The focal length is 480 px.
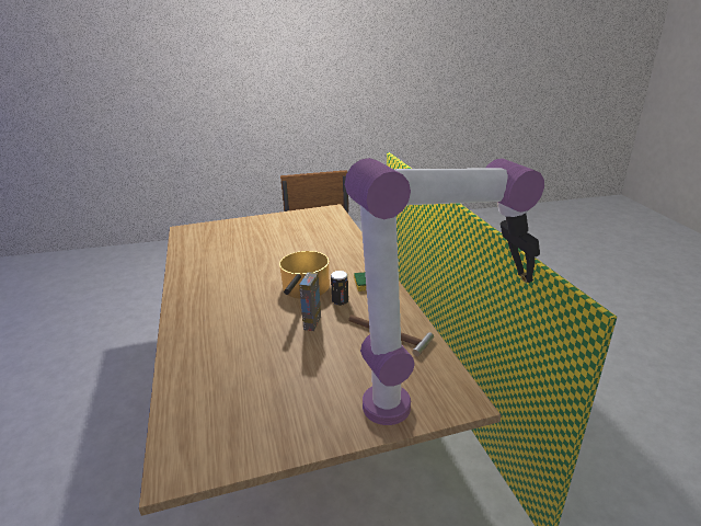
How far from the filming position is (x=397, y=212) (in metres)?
1.040

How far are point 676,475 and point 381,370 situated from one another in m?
1.613

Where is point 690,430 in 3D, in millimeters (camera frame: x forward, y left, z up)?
(2207, -1563, -768)

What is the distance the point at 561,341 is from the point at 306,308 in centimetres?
83.8

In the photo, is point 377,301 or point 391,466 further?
point 391,466

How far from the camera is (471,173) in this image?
44.04 inches

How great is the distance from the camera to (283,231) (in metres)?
2.498

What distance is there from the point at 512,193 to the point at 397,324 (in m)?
0.423

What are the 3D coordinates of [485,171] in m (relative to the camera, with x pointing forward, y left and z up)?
(1.140, -0.321, 0.217)

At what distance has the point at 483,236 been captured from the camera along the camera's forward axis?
1858 mm

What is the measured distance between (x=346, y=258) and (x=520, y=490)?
1.191 m

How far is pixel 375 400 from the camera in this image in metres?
1.344

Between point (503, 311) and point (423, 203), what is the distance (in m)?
0.881

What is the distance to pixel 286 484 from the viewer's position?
201.5cm

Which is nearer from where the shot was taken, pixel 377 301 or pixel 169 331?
pixel 377 301

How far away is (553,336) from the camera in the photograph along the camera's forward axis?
153.3 centimetres

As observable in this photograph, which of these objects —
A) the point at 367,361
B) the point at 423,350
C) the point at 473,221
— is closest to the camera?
the point at 367,361

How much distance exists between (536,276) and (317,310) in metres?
0.759

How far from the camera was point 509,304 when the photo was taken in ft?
5.748

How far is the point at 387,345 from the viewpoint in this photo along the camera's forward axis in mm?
1228

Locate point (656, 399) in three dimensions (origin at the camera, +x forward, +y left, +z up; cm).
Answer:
(238.1, -151.8, -67.6)

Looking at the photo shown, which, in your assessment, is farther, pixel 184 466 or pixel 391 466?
pixel 391 466

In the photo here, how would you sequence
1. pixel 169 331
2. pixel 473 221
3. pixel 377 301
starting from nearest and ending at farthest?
1. pixel 377 301
2. pixel 169 331
3. pixel 473 221
